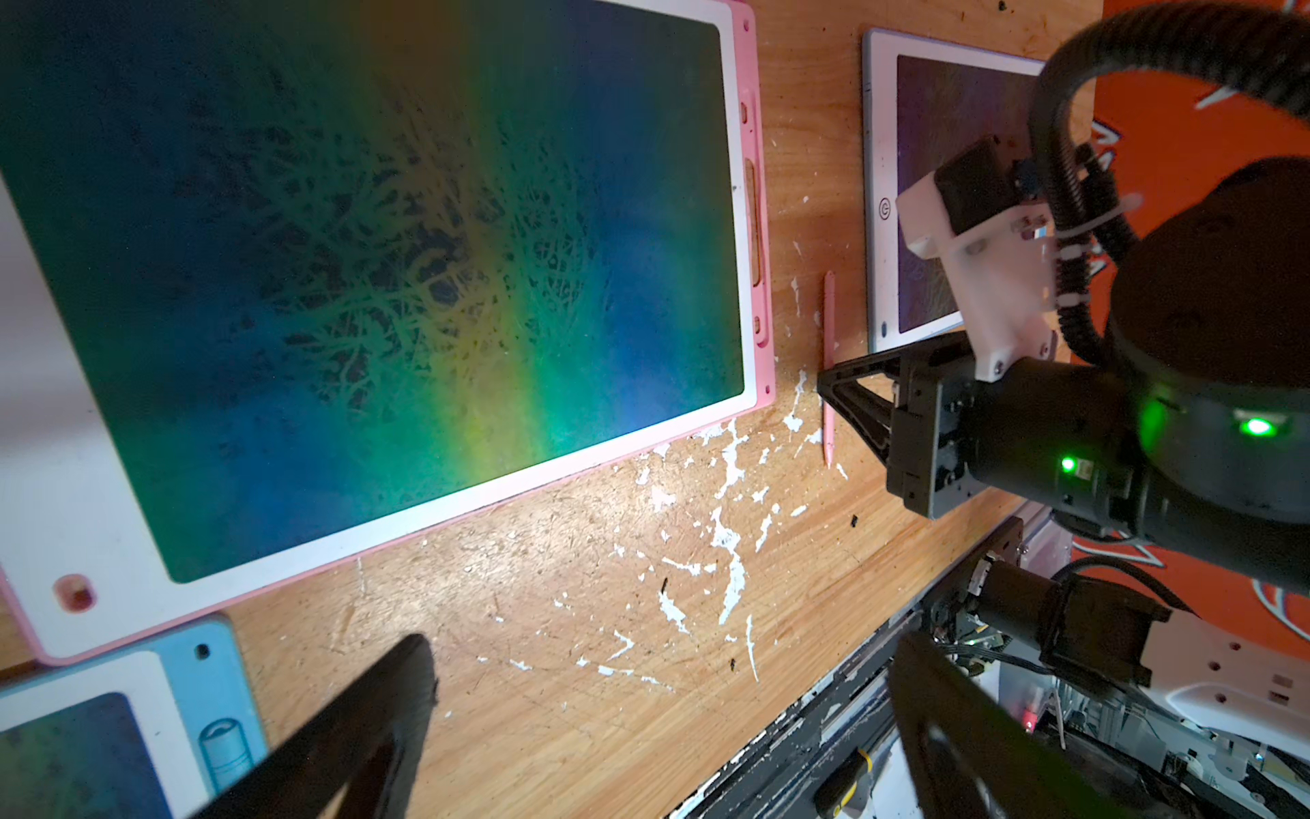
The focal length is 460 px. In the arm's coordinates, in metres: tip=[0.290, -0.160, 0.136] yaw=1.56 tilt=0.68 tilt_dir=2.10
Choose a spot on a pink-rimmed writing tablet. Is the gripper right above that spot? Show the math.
Pink-rimmed writing tablet: pixel (353, 283)
Going straight down, the gripper lands at: (503, 496)
Gap right in the image ≈ -0.045 m
Gap up in the image ≈ 0.079 m
Image right, in the arm's axes = (cos(yaw), sin(yaw)) = (cos(1.56), sin(1.56)) = (0.011, 1.000)
Image up, in the arm's axes = (-sin(yaw), cos(yaw)) = (-1.000, 0.011)
Move = gap right × image right + gap up × image up = -0.045 × (0.011, 1.000) + 0.079 × (-1.000, 0.011) = (-0.079, -0.044) m
Goal = tip + move = (0.290, -0.160) + (-0.079, -0.044) = (0.211, -0.204) m
Distance to move = √((-0.079)² + (-0.044)²) = 0.090 m
Lined up (within 0.02 m)? 0.090 ≥ 0.02, so no
